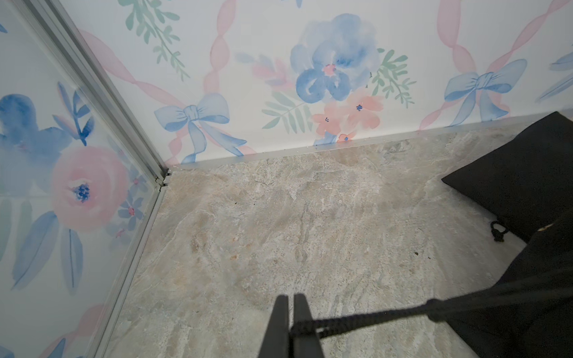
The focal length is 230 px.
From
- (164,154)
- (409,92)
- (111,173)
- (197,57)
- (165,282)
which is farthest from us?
(164,154)

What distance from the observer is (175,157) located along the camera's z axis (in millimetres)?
516

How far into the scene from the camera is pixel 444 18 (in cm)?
36.2

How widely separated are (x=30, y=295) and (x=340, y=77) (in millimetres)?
531

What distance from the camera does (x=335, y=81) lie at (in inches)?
16.58

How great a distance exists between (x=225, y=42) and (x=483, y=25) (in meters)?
0.433

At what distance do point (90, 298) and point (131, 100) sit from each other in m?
0.317

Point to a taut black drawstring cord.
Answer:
(373,318)

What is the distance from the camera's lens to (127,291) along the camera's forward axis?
13.05 inches

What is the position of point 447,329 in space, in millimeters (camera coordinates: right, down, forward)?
(181, 158, 252)

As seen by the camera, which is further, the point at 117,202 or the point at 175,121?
the point at 175,121

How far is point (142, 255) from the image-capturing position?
0.366 meters

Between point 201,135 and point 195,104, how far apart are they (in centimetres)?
6.7

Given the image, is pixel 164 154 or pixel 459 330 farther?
pixel 164 154

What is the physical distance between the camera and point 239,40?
0.370 meters

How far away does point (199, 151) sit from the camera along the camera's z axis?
20.03 inches

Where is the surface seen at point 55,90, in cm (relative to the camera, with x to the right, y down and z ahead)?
(-33.7, -12.2, 33.3)

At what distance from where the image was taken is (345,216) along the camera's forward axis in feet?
1.179
